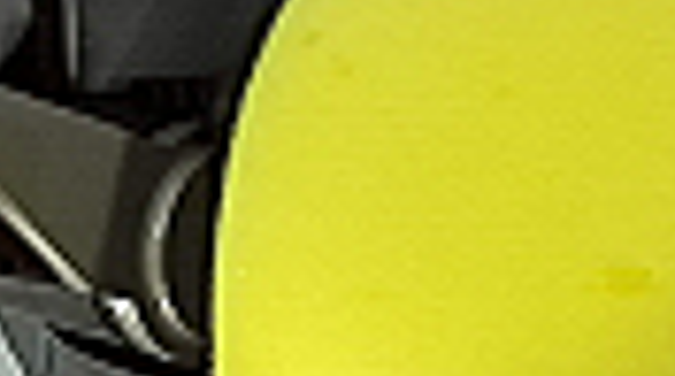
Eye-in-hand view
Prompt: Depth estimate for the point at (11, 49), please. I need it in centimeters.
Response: 46.1

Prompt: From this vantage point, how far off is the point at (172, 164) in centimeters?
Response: 30.9

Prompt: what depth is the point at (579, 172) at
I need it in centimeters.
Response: 7.8

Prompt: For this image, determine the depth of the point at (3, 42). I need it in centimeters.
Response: 48.2

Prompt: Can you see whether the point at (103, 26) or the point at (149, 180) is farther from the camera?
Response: point at (103, 26)

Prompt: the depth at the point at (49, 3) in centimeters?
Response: 46.1

